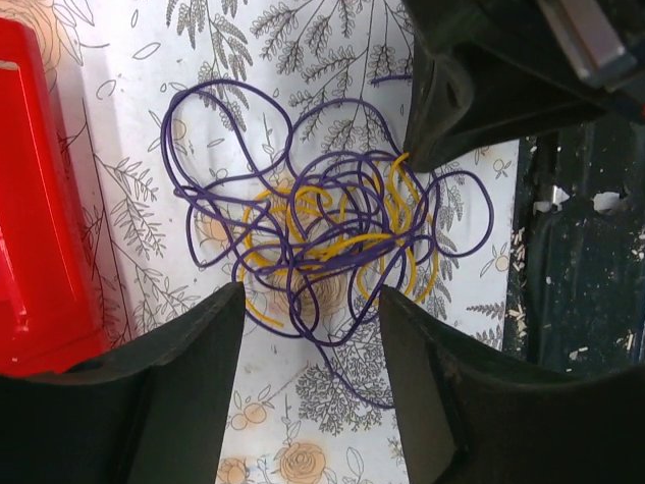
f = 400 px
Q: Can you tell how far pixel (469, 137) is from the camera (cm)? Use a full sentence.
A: Pixel (469, 137) appears at a camera distance of 16.5 cm.
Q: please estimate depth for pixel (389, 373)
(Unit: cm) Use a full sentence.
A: Pixel (389, 373) sits 12.7 cm from the camera.
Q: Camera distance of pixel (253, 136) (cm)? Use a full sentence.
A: Looking through the camera, pixel (253, 136) is about 18.6 cm away.
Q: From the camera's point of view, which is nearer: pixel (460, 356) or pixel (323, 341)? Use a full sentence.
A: Between pixel (460, 356) and pixel (323, 341), the one that comes first in depth is pixel (460, 356).
